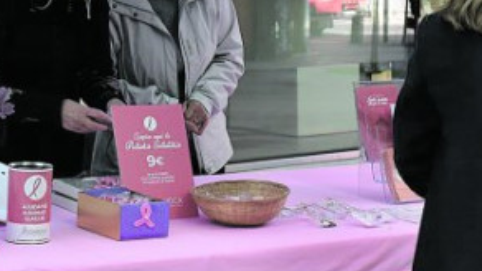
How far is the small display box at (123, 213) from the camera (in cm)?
273.0
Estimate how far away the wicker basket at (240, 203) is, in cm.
289.5
